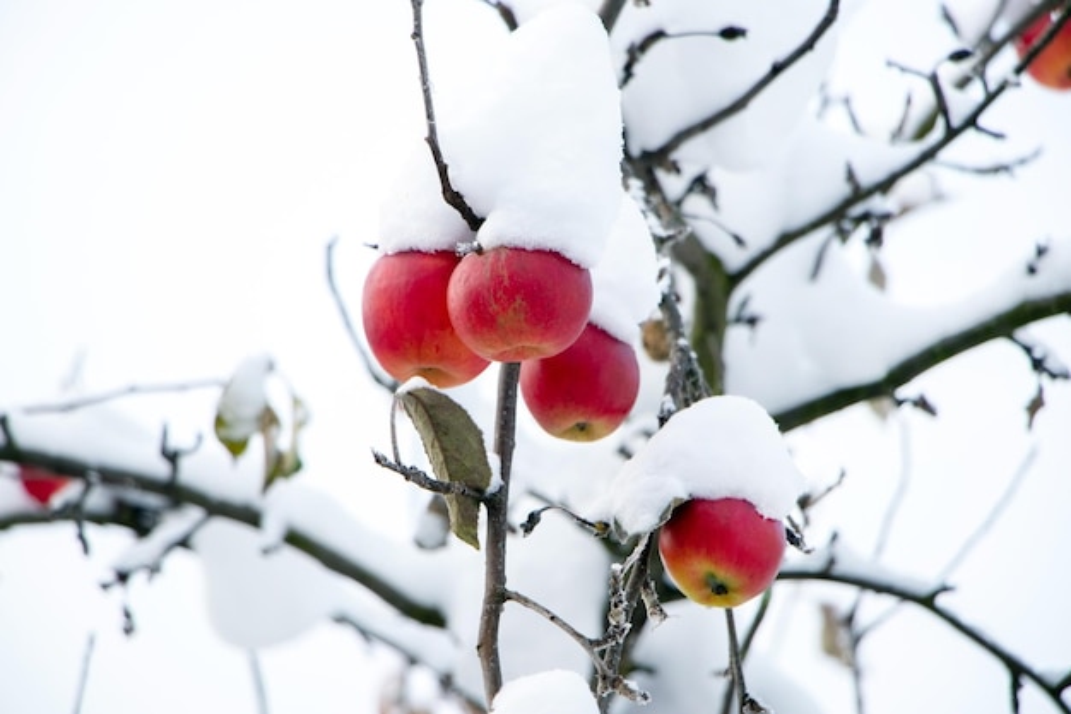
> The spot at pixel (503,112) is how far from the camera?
0.731 metres
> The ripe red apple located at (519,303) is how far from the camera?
0.702 metres
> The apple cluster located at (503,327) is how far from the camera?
0.705 metres
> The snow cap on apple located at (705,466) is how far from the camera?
0.797 metres
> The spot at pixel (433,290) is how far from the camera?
0.748 metres
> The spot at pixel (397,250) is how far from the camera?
0.754 metres
